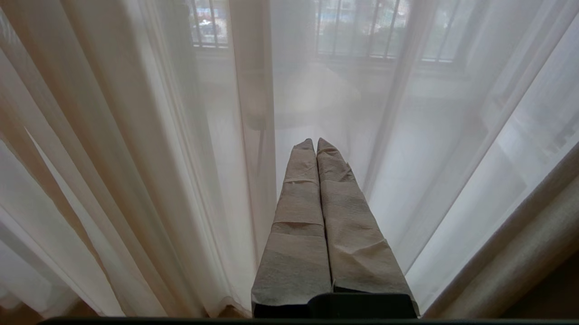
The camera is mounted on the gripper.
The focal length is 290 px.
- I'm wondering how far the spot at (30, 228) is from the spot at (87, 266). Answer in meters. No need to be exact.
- 0.14 meters.
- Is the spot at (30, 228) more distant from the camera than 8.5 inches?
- Yes.
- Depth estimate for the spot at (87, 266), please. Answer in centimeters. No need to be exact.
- 60 centimeters.
